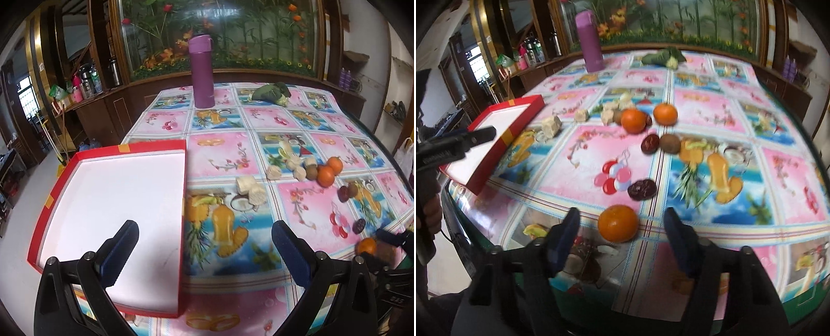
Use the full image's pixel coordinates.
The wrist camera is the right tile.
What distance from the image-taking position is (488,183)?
19.5cm

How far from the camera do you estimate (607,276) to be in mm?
105

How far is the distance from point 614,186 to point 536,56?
6.438ft

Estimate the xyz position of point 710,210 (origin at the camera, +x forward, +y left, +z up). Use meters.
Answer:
(0.129, -0.083, -0.038)

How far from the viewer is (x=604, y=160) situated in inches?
7.43

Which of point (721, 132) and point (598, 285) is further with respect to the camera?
point (721, 132)

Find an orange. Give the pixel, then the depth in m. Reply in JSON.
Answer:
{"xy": [618, 227], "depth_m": 0.106}

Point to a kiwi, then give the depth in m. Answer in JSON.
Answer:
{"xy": [670, 142], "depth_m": 0.169}

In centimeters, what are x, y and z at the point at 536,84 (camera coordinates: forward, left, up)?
(135.4, 91.2, 92.7)

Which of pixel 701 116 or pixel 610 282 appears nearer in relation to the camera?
pixel 610 282

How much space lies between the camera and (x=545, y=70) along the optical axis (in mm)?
1198

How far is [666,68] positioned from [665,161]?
399mm

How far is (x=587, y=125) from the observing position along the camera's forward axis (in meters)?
0.244

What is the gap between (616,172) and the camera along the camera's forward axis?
0.574 feet

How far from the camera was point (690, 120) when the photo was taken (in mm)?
220

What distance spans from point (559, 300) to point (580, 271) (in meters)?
0.035

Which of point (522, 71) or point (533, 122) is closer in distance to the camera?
point (533, 122)

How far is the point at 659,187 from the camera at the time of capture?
15.4 centimetres

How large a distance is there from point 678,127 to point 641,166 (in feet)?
0.292
